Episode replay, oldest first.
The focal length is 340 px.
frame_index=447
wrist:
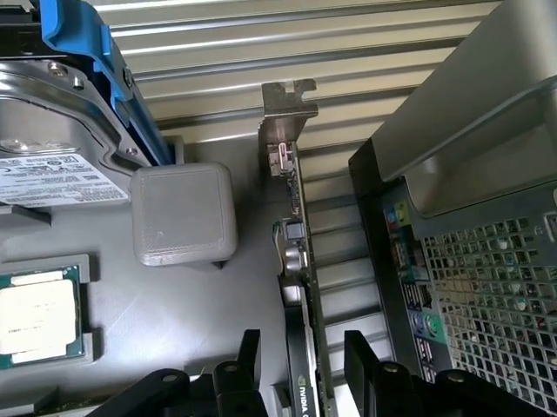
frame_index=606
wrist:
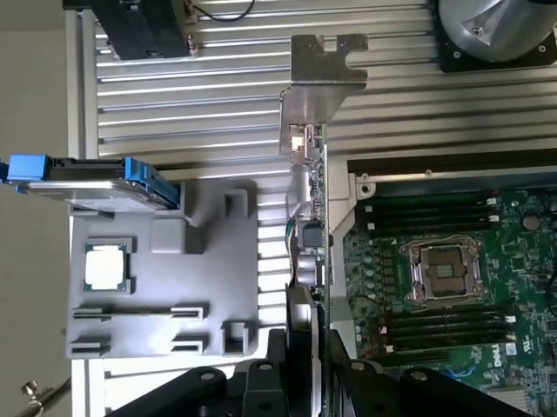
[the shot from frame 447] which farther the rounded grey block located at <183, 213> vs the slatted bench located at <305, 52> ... slatted bench
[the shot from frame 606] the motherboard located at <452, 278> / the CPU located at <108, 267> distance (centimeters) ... 39.6
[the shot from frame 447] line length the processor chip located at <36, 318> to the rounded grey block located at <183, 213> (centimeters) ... 16.5
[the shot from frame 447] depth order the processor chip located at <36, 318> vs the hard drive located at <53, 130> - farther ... processor chip
